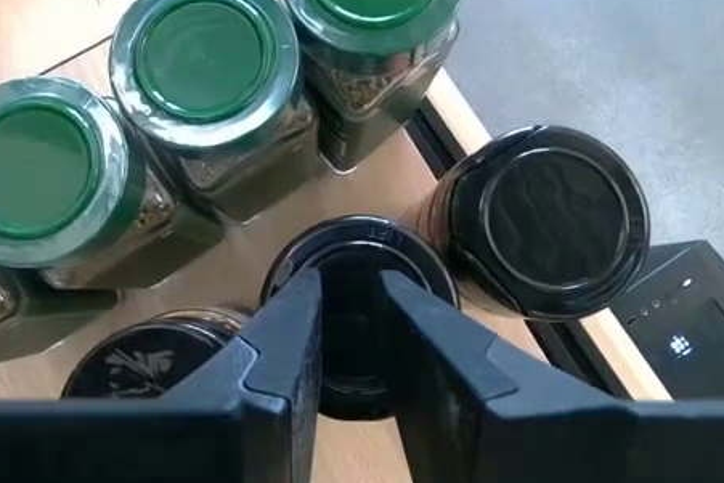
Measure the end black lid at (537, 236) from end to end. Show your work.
Physical span ≈ 4.2 cm
Edges: (483, 286), (621, 160)
Span in the image = √((621 − 483)² + (286 − 160)²) = 187 px
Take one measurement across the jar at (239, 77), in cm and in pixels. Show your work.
Physical span ≈ 4.0 cm
Edges: (148, 138), (295, 40)
Span in the image = √((295 − 148)² + (138 − 40)²) = 177 px
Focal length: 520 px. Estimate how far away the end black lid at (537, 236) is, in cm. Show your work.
Distance = focal length × physical span ÷ span in the image = 520 × 4.2 ÷ 187 = 11.7 cm
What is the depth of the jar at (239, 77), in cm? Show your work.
Distance = focal length × physical span ÷ span in the image = 520 × 4.0 ÷ 177 = 11.8 cm
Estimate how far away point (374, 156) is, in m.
0.225
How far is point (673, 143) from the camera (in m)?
1.068
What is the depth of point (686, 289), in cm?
52.2
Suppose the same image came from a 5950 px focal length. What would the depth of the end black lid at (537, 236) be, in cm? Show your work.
Distance = focal length × physical span ÷ span in the image = 5950 × 4.2 ÷ 187 = 133.6 cm
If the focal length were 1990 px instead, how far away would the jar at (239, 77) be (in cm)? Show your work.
Distance = focal length × physical span ÷ span in the image = 1990 × 4.0 ÷ 177 = 45.0 cm
